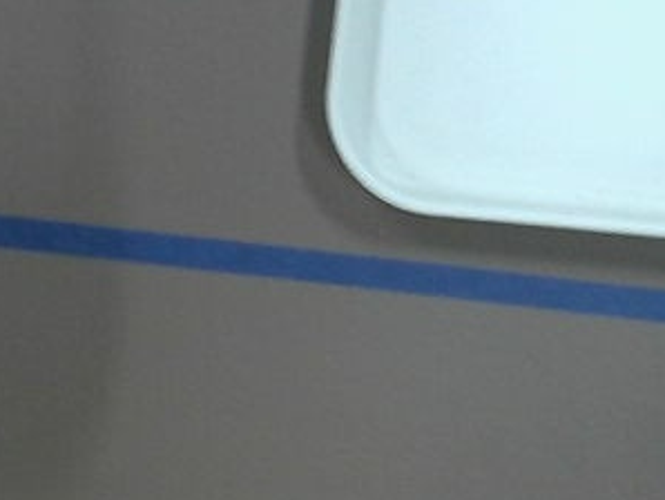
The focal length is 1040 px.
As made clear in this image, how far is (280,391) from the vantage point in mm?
305

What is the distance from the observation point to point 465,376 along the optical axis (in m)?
0.313

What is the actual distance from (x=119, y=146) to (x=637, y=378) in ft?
0.554

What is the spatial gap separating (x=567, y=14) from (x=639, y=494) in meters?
0.146

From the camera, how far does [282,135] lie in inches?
12.47

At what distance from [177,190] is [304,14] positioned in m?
0.067

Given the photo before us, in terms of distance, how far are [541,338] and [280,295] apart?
0.257 feet

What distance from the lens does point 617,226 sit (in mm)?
313

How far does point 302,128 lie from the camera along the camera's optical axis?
318mm

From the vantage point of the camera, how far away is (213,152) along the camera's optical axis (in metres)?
0.314

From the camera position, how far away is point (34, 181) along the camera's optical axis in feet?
1.004

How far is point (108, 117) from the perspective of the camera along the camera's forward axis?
0.312 meters

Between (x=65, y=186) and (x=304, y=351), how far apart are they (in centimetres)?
8.7

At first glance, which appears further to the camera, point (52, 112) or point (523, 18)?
point (523, 18)

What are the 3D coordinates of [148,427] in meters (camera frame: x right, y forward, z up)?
(-0.054, 0.299, -0.052)

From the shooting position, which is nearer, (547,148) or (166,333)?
(166,333)

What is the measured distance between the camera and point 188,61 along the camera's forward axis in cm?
31.7

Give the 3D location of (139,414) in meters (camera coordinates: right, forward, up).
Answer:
(-0.056, 0.299, -0.048)

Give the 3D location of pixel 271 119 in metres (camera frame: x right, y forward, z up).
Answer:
(-0.019, 0.317, 0.040)

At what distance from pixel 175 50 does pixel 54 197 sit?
0.191 feet
